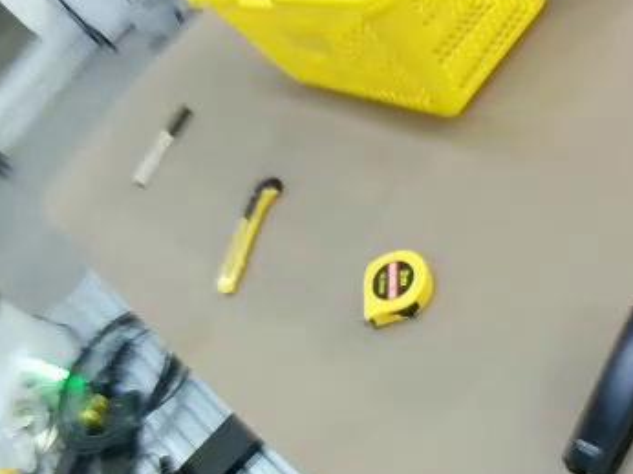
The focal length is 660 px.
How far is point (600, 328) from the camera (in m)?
0.47
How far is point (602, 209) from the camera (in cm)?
51.6
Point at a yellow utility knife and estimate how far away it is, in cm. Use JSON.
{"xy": [269, 191], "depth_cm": 71.2}
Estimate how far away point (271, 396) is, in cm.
58.5
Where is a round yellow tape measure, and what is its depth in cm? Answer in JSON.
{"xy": [399, 282], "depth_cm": 55.2}
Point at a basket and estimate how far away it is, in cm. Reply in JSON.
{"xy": [396, 26], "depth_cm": 51.5}
